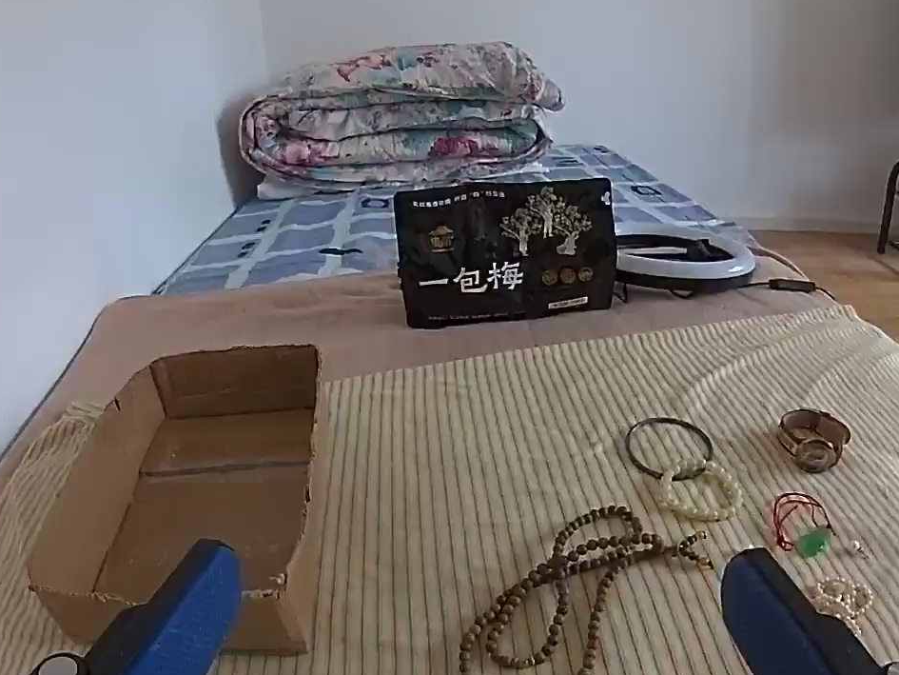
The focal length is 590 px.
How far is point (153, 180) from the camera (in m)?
0.849
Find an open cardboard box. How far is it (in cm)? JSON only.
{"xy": [189, 487], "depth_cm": 40.6}
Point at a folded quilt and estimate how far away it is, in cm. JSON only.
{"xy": [394, 111], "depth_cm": 122.4}
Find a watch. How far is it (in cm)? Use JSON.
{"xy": [814, 440], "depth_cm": 39.6}
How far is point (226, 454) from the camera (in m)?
0.440
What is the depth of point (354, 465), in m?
0.439
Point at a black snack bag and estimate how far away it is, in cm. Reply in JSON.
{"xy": [505, 254], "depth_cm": 61.5}
